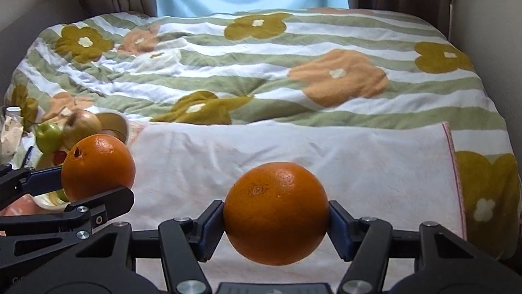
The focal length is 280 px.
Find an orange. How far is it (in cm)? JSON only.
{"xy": [276, 207], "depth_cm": 11.5}
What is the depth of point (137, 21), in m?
1.36
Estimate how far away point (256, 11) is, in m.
1.21
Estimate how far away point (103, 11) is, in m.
1.40
